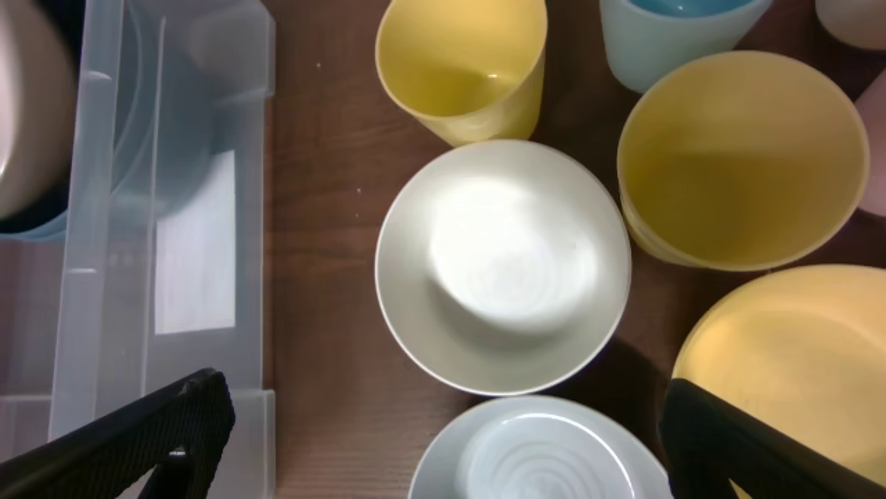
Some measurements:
Q1. distance left right from fingers to the yellow cup at (460, 47)? (Unit: centimeters) No need to be exact.
A1. 1 cm right

Q2. How far does the TCP still need to travel forward to reach the level of the yellow bowl at (782, 352)? (Unit: centimeters) No need to be exact.
A2. about 10 cm

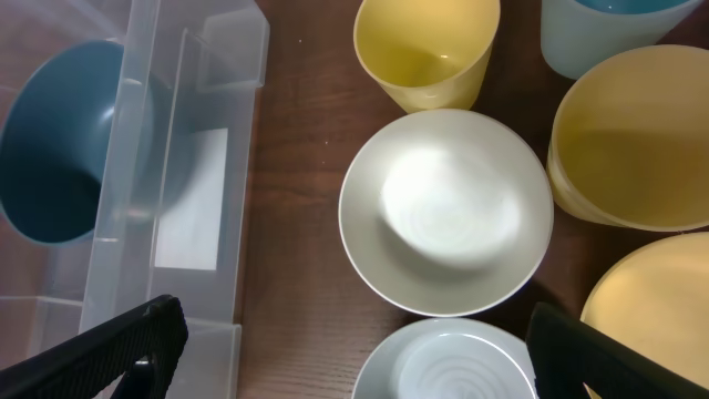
Q3. distance left right from fingers to the yellow bowl at (646, 306)? (Unit: centimeters) No need to be exact.
A3. 17 cm right

Q4. How far does the TCP still need to travel forward to reach the level of the yellow bowl at (646, 306)? (Unit: centimeters) No need to be exact.
A4. about 9 cm

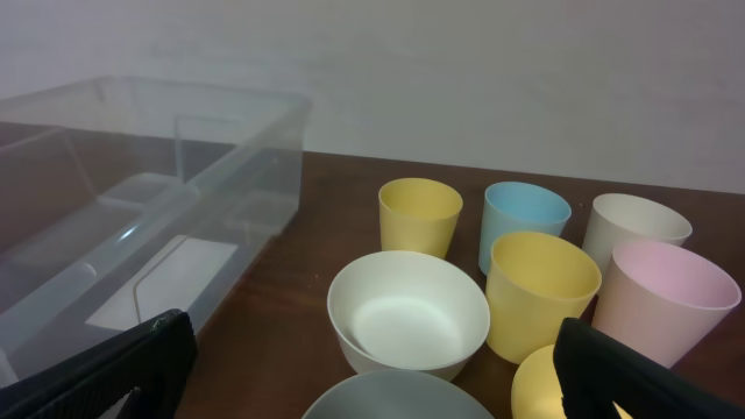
Q5. distance left right from fingers to the white bowl at (408, 302)? (Unit: centimeters) No need to be exact.
A5. 3 cm right

Q6. How far does the TCP still need to travel forward to reach the level of the white bowl at (408, 302)? (Unit: centimeters) No need to be exact.
A6. about 20 cm

